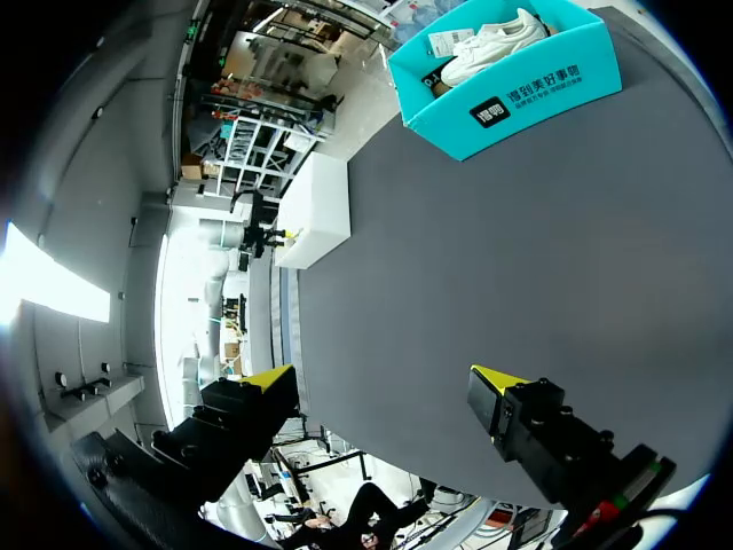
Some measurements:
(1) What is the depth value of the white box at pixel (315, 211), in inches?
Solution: 25.9 inches
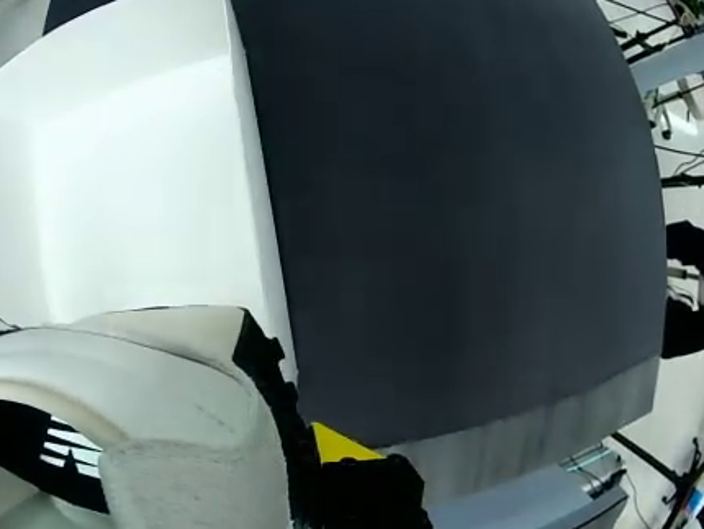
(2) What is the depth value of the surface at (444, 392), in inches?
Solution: 15.1 inches
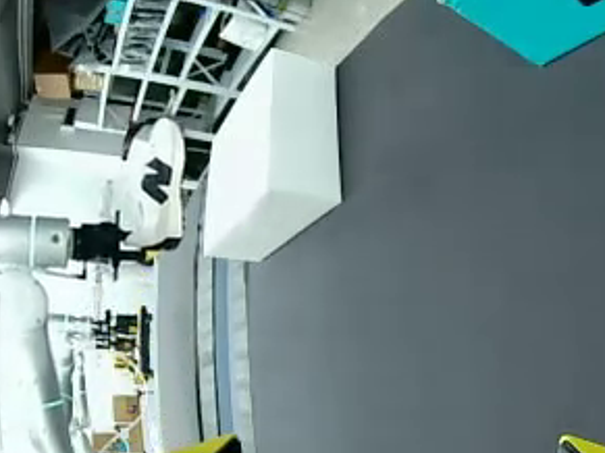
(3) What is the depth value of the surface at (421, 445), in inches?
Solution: 19.3 inches
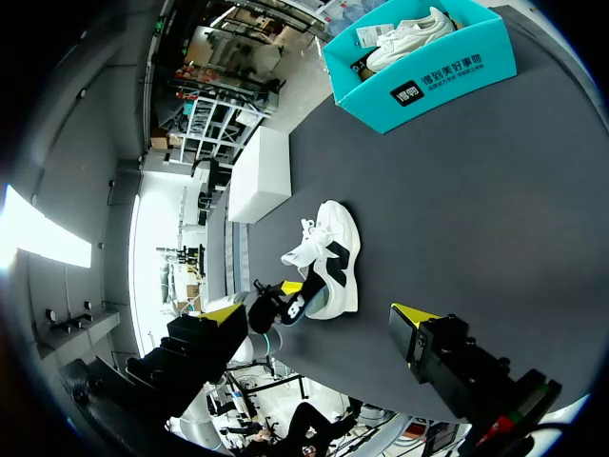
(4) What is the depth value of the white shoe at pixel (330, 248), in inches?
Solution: 17.8 inches
